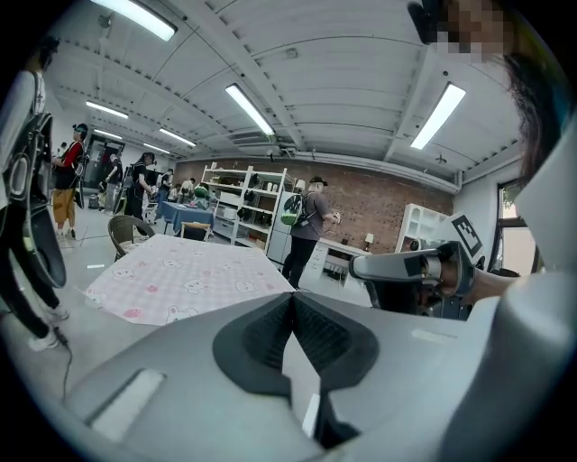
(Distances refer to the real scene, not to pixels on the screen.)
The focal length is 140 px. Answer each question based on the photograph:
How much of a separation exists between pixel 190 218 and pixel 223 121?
98.33 inches

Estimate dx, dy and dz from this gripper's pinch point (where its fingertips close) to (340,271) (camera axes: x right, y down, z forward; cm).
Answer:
(109.8, 88.2, 266.1)

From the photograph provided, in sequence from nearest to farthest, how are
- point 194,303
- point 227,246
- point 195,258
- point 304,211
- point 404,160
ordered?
point 194,303 → point 195,258 → point 227,246 → point 304,211 → point 404,160

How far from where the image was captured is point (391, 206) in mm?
2455

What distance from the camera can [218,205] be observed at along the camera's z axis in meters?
3.203

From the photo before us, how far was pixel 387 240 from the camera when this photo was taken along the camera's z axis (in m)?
2.504

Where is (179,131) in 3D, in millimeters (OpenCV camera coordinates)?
(-3327, -2949, 2933)

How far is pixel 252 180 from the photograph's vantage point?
294.5cm

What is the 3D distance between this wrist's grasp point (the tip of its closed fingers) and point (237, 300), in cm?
38.1

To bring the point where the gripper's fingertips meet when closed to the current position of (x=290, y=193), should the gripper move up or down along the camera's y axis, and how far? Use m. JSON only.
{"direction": "up", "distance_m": 0.747}

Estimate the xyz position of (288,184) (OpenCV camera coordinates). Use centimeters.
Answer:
(-3.1, -107.5, 325.7)

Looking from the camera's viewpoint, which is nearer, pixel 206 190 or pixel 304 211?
pixel 304 211

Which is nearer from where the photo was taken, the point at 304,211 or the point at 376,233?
the point at 304,211

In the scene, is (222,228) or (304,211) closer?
(304,211)

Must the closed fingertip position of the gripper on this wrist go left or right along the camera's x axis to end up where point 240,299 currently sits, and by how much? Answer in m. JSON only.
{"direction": "left", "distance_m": 0.169}

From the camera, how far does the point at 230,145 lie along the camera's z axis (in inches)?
147.29

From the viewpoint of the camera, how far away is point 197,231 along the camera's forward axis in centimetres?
154.9

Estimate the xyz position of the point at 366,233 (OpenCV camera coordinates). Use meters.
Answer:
(1.645, 0.111, 2.671)

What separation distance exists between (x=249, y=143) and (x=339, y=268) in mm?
3677

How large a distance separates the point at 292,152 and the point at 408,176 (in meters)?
2.569

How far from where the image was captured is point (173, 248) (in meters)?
0.569

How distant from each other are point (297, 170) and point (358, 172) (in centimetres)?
145.5

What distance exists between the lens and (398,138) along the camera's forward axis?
5.002ft

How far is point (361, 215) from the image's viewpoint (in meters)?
2.702

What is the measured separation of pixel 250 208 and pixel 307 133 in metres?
2.074

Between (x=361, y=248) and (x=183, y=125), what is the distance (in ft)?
18.184

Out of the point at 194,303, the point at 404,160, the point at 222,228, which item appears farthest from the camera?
the point at 222,228
